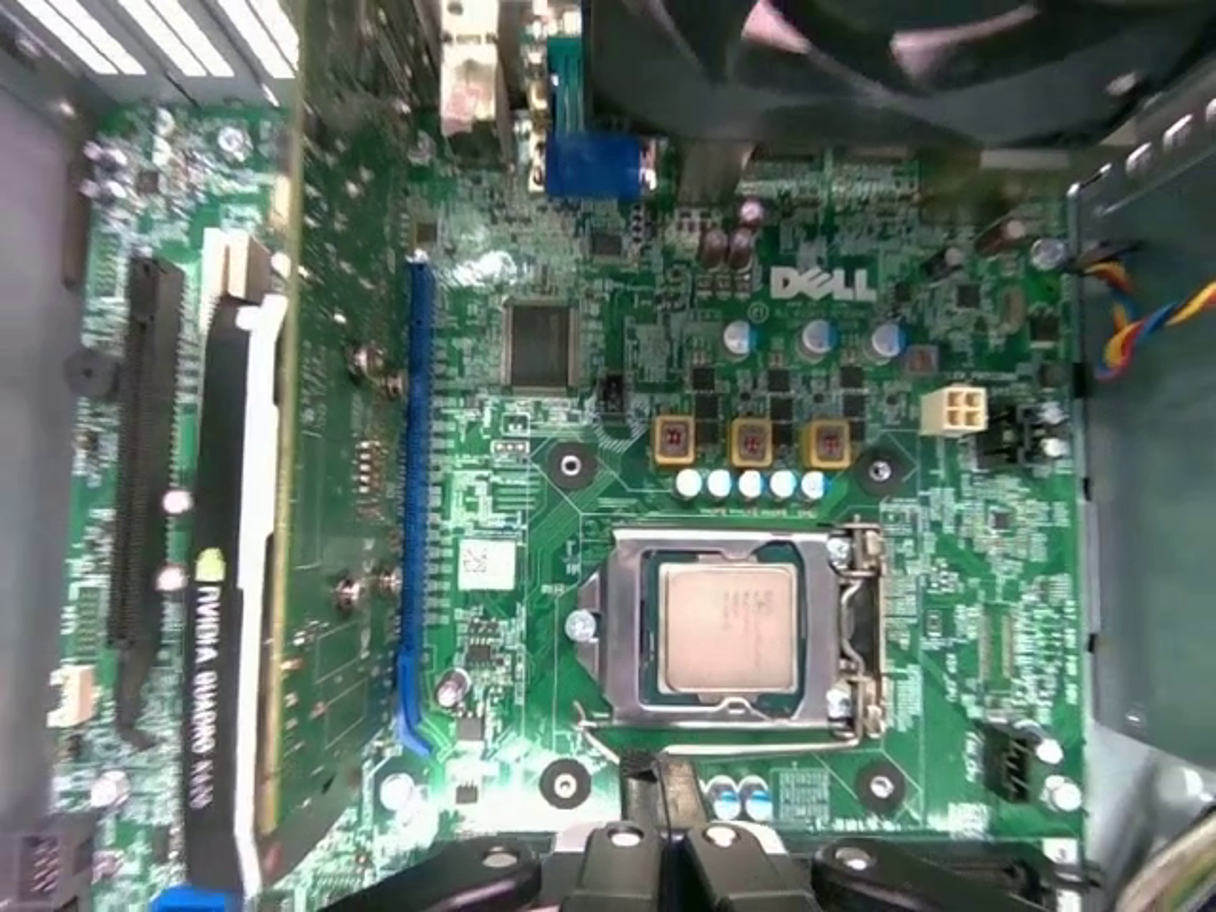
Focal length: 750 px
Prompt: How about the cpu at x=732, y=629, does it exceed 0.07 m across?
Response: no

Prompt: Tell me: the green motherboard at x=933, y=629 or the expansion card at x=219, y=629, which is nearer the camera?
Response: the expansion card

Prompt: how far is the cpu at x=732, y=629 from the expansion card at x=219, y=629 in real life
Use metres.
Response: 0.110 m

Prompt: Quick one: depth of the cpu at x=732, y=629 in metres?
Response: 0.175 m

